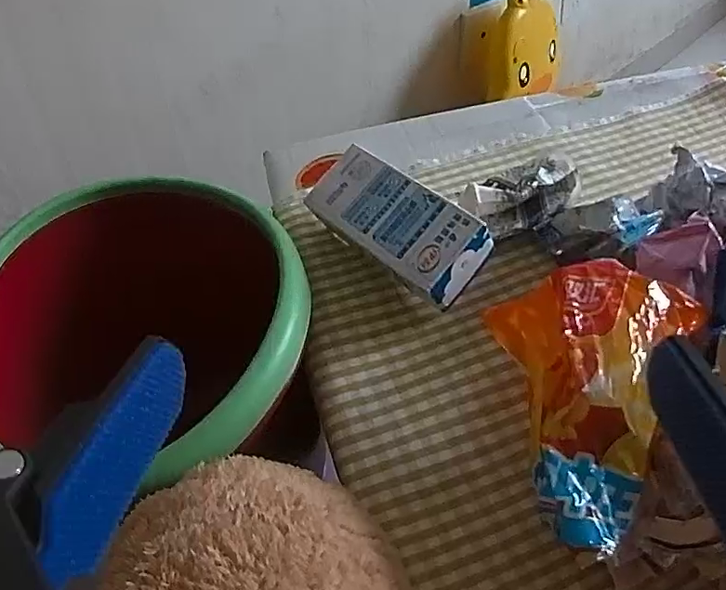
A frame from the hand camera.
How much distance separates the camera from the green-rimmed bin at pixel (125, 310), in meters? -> 0.459 m
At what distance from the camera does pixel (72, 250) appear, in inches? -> 15.9 in
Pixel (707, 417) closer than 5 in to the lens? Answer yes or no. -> yes
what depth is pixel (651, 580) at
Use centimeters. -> 22.6 cm
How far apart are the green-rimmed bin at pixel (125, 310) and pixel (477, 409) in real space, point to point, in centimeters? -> 31.0 cm
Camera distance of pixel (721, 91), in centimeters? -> 44.6 cm
